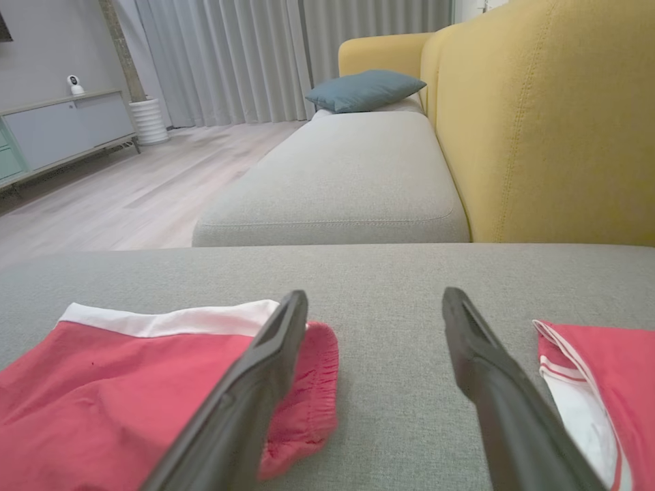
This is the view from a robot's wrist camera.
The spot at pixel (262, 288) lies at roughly 386 mm from the camera.
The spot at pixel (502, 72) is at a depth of 481 mm.
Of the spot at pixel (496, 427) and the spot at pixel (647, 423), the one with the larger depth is the spot at pixel (647, 423).
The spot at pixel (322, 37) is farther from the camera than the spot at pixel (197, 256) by 2906 mm.
